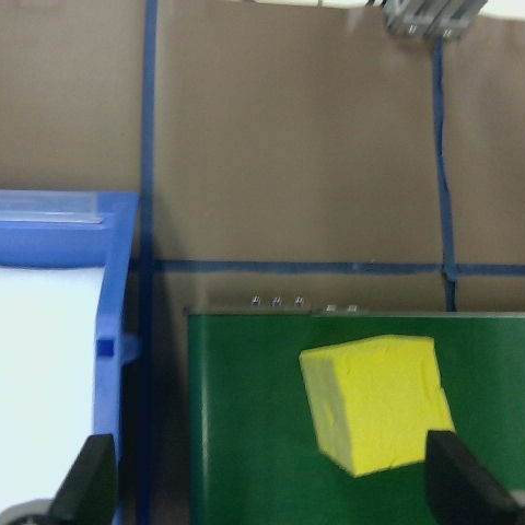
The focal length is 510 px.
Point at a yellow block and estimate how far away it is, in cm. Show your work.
Pixel: (377, 403)
Endpoints: (311, 418), (442, 389)
Size in the image = √((442 − 311)² + (418 − 389)²) = 134 px
Real size ≈ 7.9 cm
Distance from the camera = focal length × real size / size in the image = 510 × 7.9 / 134 = 30.1 cm
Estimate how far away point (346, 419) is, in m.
0.284
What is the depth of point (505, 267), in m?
0.416
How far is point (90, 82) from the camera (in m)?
0.411
